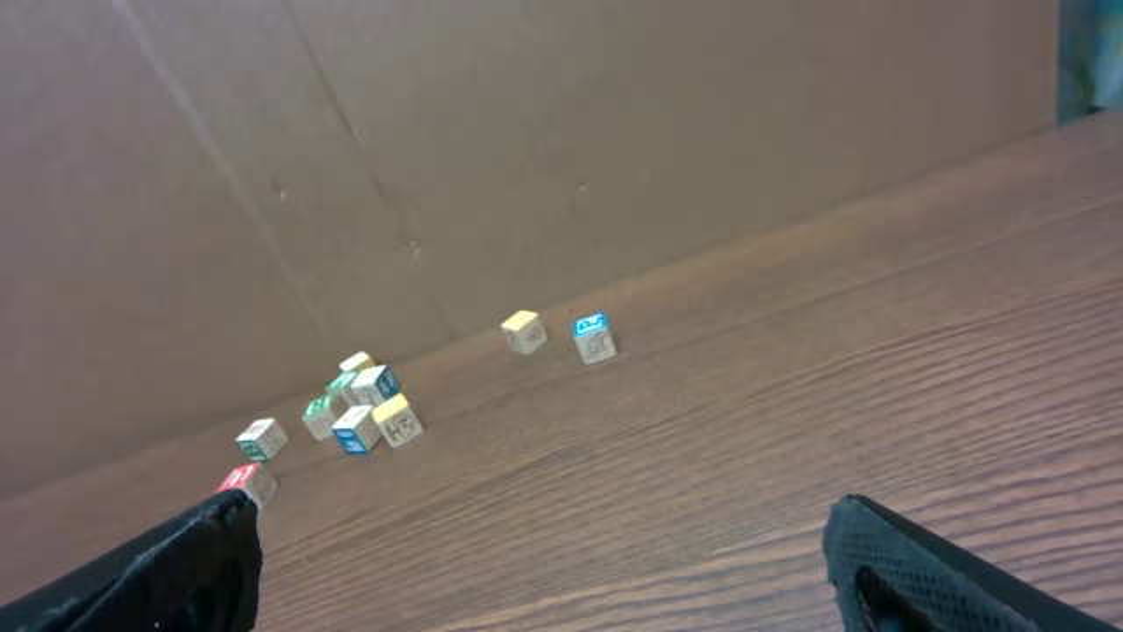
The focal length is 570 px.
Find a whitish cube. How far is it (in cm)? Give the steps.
Location: (590, 327)
Edges: (588, 317), (598, 360)
Span in pixels = √((598 - 588)² + (360 - 317)²) = 44 px
Actual span ≈ 3.8 cm
Distance from the camera = focal length · actual span / span in pixels = 570 · 3.8 / 44 = 49.2 cm
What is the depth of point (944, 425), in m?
0.31
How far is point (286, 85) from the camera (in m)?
0.55
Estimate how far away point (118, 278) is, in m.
0.64
